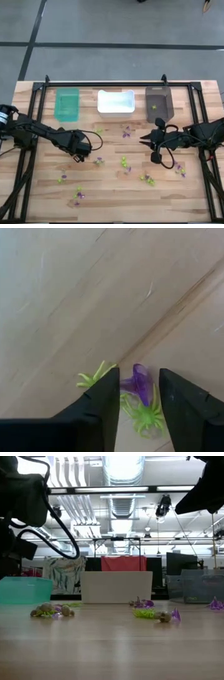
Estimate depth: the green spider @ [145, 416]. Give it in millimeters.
Depth: 119 millimeters.
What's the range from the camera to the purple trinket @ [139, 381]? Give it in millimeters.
Depth: 112 millimeters.
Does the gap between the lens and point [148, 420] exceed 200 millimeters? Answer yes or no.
no
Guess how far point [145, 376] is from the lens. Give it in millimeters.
112 millimeters.
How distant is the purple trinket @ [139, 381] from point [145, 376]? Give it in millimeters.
They're about 5 millimeters apart.
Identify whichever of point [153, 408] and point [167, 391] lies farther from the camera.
Point [153, 408] is farther.
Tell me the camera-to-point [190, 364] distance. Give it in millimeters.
Close to 105 millimeters.
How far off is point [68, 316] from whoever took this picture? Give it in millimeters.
The depth is 122 millimeters.
